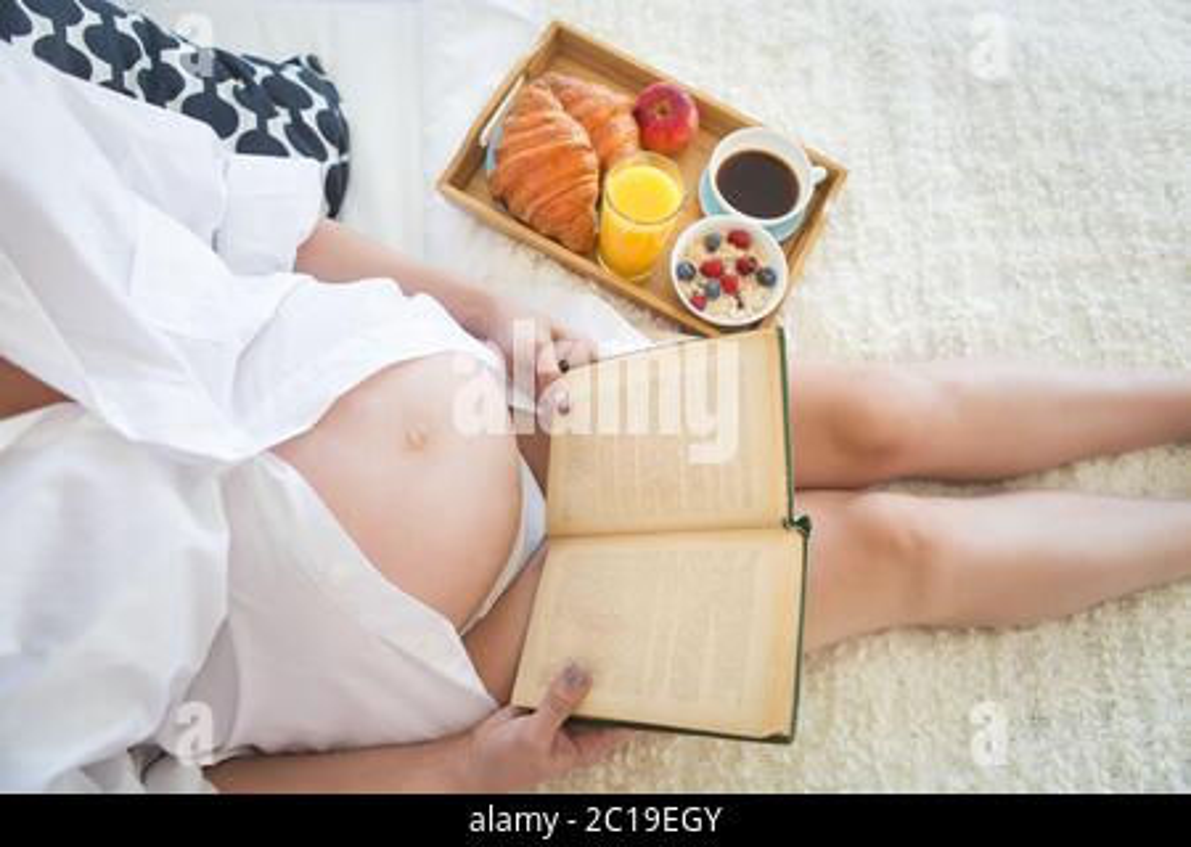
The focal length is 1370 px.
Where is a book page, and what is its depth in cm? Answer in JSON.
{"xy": [673, 628], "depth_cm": 94.5}
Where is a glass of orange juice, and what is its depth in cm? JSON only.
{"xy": [639, 213], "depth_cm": 127.5}
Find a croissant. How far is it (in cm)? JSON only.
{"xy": [549, 170], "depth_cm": 126.0}
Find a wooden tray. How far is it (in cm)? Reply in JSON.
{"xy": [694, 160], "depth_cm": 137.6}
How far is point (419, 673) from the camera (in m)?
0.981
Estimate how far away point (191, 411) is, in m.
0.935
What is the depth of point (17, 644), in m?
0.874
